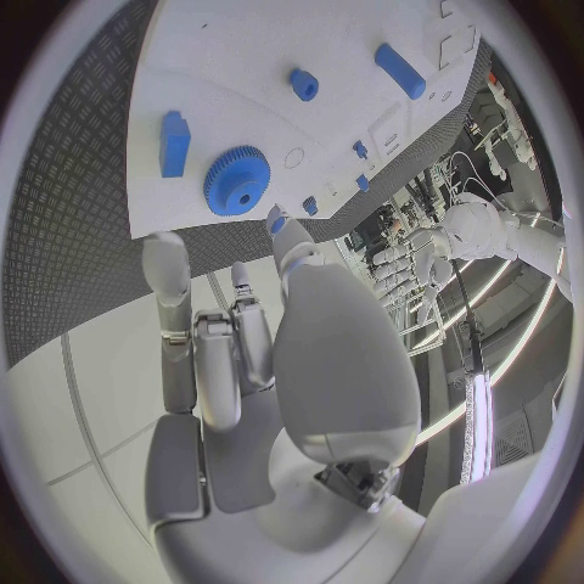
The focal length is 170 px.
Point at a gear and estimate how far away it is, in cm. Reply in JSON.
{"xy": [236, 181], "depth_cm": 11.2}
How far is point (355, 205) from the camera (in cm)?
42.1
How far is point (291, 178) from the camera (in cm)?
17.8
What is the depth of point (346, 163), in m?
0.20
